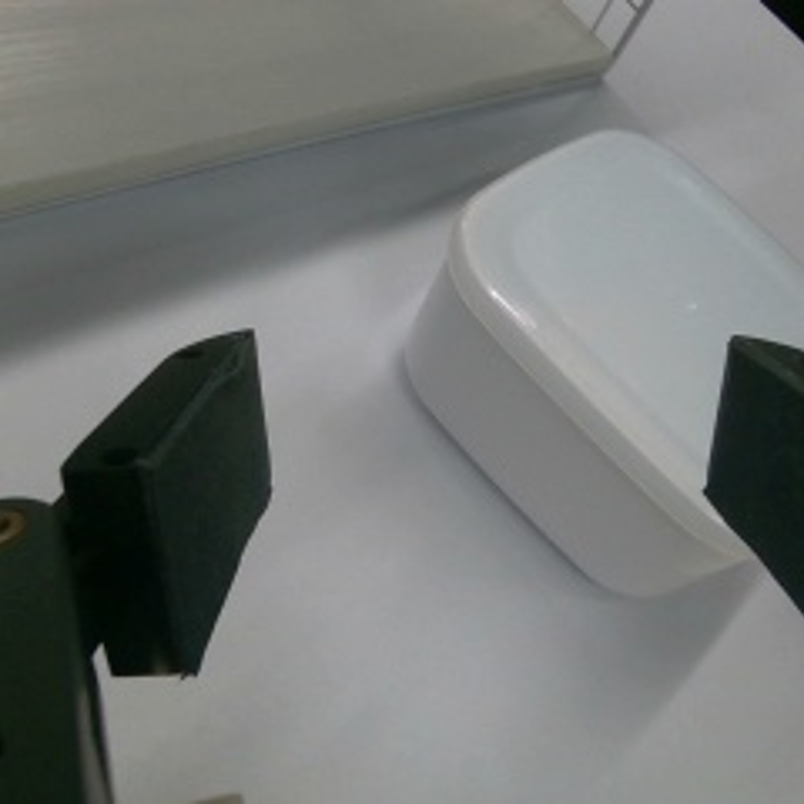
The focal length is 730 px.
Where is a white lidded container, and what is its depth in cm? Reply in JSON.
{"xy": [644, 346], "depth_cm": 19.0}
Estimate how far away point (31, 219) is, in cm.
21.7
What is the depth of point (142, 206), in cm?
23.5
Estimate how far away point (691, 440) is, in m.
0.178
